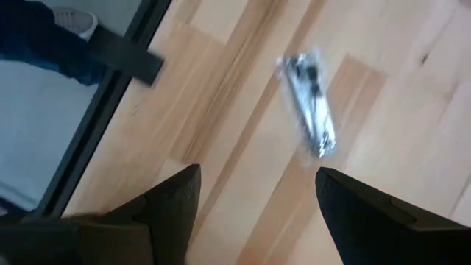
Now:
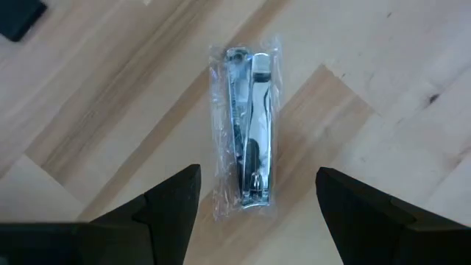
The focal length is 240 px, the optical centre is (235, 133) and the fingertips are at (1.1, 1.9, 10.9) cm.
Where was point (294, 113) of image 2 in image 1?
[335, 90]
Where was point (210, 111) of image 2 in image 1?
[283, 100]
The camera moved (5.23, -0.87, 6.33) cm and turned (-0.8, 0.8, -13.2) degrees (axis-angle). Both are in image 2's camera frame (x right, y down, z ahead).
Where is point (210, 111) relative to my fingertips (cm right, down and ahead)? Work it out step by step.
Match in image 1: (283, 100)
Lens distortion: small
With the camera's turn undone = (283, 100) rotated by (0.8, -0.8, 13.2) degrees = (286, 108)
Disparity in x = 286 - 210 = 76 px
Pixels from centre = 286 - 235 = 51 px
Depth = (focal length · move right - pixels from centre · move ahead) / disparity = (240 · 5.23 - 51 · 6.33) / 76 = (1255.2 - 322.83) / 76 = 932.37 / 76 = 12.3 cm
Right of the camera = (x - centre x) · depth / focal length = (210 - 235) · 12.3 / 240 = -1.3 cm
Down from the camera = (y - centre y) · depth / focal length = (111 - 133) · 12.3 / 240 = -1.1 cm
From the fingertips = (right, down, depth) - fingertips = (-1.3, -1.1, 12.3) - (1.1, 1.9, 10.9) = (-2.4, -3.0, 1.4) cm
Would closing now pinch that exact spot? no
